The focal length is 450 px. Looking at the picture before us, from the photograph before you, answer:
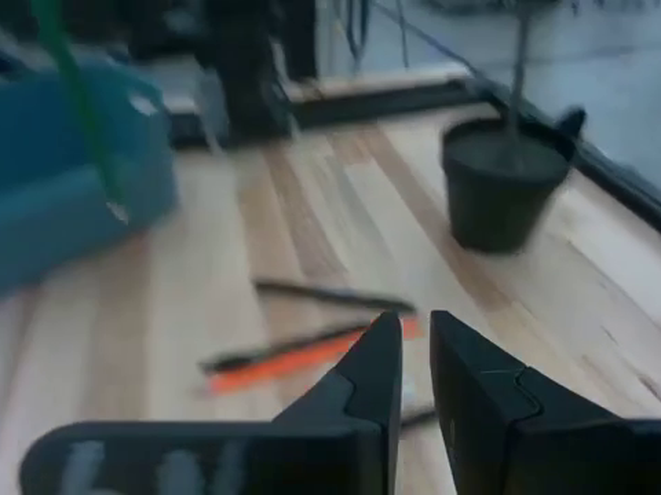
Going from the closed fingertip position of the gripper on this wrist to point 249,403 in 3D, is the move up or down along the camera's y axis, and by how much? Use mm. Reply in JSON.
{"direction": "down", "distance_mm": 90}

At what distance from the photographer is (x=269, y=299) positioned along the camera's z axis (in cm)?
39.5

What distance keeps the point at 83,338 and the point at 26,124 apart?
27.2 centimetres

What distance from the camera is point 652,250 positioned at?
1.345ft

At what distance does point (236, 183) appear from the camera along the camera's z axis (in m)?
0.538

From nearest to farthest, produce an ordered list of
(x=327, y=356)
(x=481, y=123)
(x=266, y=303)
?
(x=327, y=356) → (x=266, y=303) → (x=481, y=123)

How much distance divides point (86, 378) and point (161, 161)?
213mm

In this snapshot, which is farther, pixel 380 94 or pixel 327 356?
pixel 380 94

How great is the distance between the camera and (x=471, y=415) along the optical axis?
2.89 inches

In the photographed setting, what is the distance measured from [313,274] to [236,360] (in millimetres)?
109

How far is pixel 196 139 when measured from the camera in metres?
0.609

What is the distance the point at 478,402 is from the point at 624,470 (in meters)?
0.035

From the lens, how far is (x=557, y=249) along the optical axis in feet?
1.380

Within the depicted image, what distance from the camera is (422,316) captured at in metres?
0.367

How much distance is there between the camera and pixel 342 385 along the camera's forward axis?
67 mm

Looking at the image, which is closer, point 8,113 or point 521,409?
point 521,409

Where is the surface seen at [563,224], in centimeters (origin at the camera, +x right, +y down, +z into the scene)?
(24.6, -2.4, 44.8)

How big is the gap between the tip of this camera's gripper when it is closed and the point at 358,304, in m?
0.276

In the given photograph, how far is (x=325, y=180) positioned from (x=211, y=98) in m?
0.200

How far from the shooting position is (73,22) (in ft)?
0.749

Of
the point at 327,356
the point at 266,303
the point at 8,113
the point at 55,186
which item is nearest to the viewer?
the point at 327,356

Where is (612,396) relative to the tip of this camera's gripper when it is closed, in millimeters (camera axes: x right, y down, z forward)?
(180, 88, 191)

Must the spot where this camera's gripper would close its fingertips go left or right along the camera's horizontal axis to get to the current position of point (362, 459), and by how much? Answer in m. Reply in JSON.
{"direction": "left", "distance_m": 0.018}

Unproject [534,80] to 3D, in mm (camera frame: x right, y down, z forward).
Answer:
(1480, -1212, 3097)

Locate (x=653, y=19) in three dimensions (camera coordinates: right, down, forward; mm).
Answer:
(3194, -2261, 4110)

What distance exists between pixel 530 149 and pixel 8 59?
54.6cm
